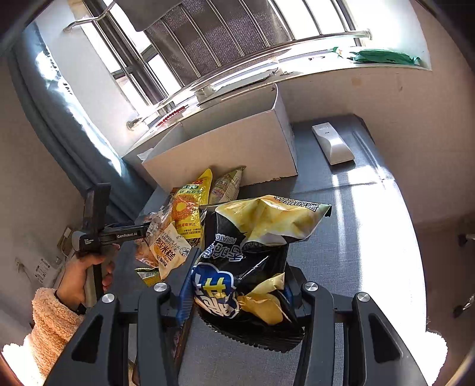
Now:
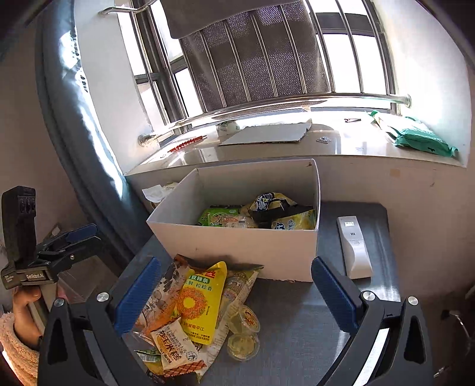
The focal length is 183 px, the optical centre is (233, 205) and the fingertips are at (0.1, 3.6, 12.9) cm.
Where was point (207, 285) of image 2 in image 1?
[196, 190]
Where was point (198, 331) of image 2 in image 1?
[190, 227]
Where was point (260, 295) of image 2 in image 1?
[251, 196]
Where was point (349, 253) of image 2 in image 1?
[325, 144]
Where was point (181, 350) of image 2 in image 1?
[175, 247]
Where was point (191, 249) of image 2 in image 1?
[182, 171]
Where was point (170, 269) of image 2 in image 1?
[167, 199]
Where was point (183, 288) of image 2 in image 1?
[175, 198]
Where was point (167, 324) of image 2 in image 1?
[163, 231]
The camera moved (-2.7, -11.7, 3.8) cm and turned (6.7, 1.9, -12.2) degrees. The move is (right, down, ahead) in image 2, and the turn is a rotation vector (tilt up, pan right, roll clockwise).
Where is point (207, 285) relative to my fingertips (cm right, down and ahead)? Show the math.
Same point in image 1: (196, 190)
Lens distortion: too large to triangulate
Depth ≈ 24.0 cm
Right of the camera ≈ -3.8 cm
Down from the camera ≈ 11.4 cm
From the fingertips = (right, down, depth) - fingertips = (-3.8, 11.4, 24.0) - (0.1, 3.6, 12.9) = (-3.9, 7.8, 11.1) cm
Between the fingers? no
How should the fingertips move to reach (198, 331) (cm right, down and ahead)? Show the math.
Same point in image 1: (190, 227)
Lens distortion: too large to triangulate
Depth ≈ 18.7 cm
Right of the camera ≈ -4.4 cm
Down from the camera ≈ 15.8 cm
From the fingertips = (right, down, depth) - fingertips = (-4.4, 15.8, 18.7) - (0.1, 3.6, 12.9) = (-4.5, 12.2, 5.8) cm
Between the fingers? no
